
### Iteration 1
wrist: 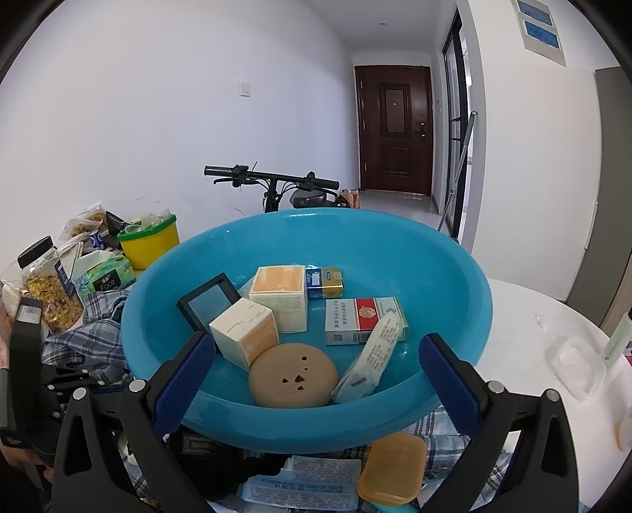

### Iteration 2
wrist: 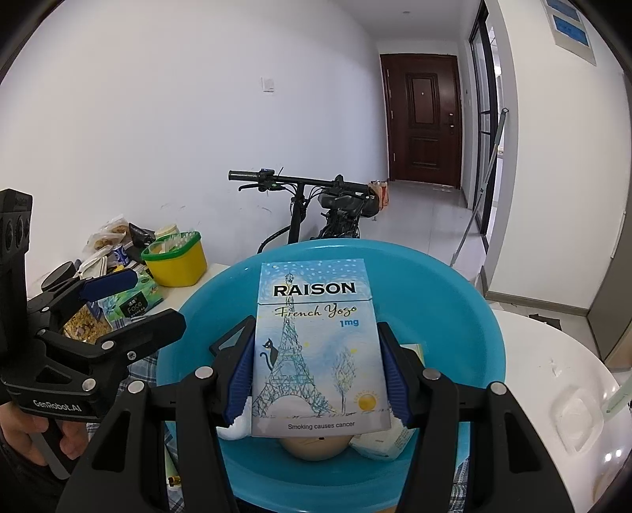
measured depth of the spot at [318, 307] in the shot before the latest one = 12.2 inches
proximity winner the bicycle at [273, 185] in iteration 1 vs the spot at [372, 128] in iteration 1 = the bicycle at [273, 185] in iteration 1
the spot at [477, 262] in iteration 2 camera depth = 65.3 inches
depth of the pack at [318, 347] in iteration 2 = 3.9 inches
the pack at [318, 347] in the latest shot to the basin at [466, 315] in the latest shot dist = 7.7 inches
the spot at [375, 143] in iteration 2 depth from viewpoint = 111.7 inches
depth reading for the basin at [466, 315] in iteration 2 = 8.5 inches
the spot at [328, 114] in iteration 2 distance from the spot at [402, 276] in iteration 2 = 68.7 inches
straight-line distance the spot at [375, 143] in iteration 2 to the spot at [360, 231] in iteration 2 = 55.2 inches
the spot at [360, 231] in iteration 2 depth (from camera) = 92.4 inches
